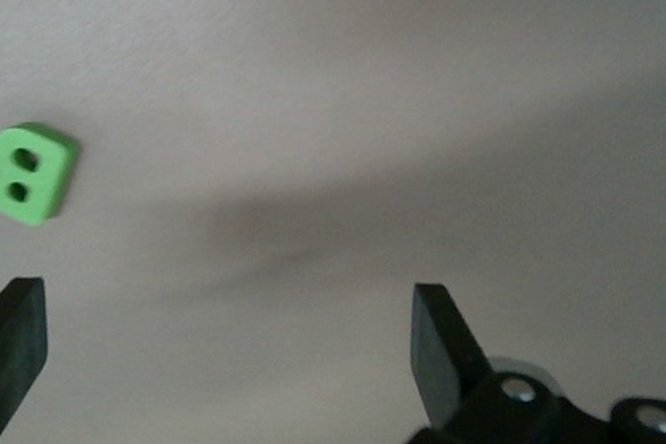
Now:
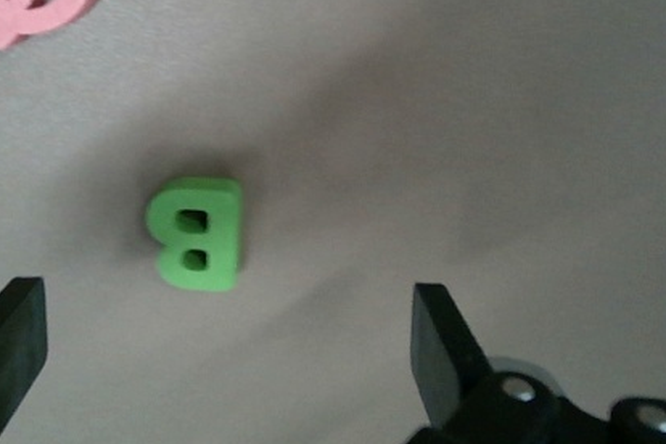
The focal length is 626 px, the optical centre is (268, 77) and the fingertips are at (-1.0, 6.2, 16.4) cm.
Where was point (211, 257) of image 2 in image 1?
[30, 194]
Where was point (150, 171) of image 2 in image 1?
[11, 107]
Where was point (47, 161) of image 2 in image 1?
out of view
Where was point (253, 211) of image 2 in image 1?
[79, 170]
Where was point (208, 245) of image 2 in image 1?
[32, 183]
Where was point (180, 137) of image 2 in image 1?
[44, 90]
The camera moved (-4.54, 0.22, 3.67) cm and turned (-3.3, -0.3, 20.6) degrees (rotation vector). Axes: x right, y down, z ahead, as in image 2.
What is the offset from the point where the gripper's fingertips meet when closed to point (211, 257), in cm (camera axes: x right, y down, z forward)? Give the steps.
Match in image 1: (30, 194)
Lens distortion: small
Corrected for the turn = (30, 194) rotated by (3.3, 0.3, -20.6) degrees = (86, 232)
Parallax in x = 86 − 211 = -125 px
Pixels from centre = 86 − 268 = -182 px
Depth = (focal length × move right − pixels from centre × move ahead) ÷ parallax = (626 × (-4.54) − (-182) × 3.67) ÷ (-125) = (-2842.04 − (-667.94)) ÷ (-125) = -2174.1 ÷ (-125) = 17.4 cm
Right of the camera = (x − centre x) × depth ÷ focal length = (211 − 268) × 17.4 ÷ 626 = -1.6 cm
Down from the camera = (y − centre y) × depth ÷ focal length = (257 − 77) × 17.4 ÷ 626 = 5.0 cm
From the fingertips = (right, down, depth) − fingertips = (-1.6, 5.0, 17.4) − (-1.0, 6.2, 16.4) = (-0.6, -1.2, 1.0) cm
Would the fingertips close on that exact spot? maybe
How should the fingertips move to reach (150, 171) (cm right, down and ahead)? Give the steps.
Match in image 1: (11, 107)
Lens distortion: small
Corrected for the turn = (11, 107) rotated by (3.3, 0.3, -20.6) degrees = (36, 159)
Parallax in x = 36 − 150 = -114 px
Pixels from centre = 36 − 268 = -232 px
Depth = (focal length × move right − pixels from centre × move ahead) ÷ parallax = (626 × (-4.54) − (-232) × 3.67) ÷ (-114) = (-2842.04 − (-851.44)) ÷ (-114) = -1990.6 ÷ (-114) = 17.5 cm
Right of the camera = (x − centre x) × depth ÷ focal length = (150 − 268) × 17.5 ÷ 626 = -3.3 cm
Down from the camera = (y − centre y) × depth ÷ focal length = (171 − 77) × 17.5 ÷ 626 = 2.6 cm
From the fingertips = (right, down, depth) − fingertips = (-3.3, 2.6, 17.5) − (-1.0, 6.2, 16.4) = (-2.3, -3.6, 1.1) cm
Would the fingertips close on that exact spot? no
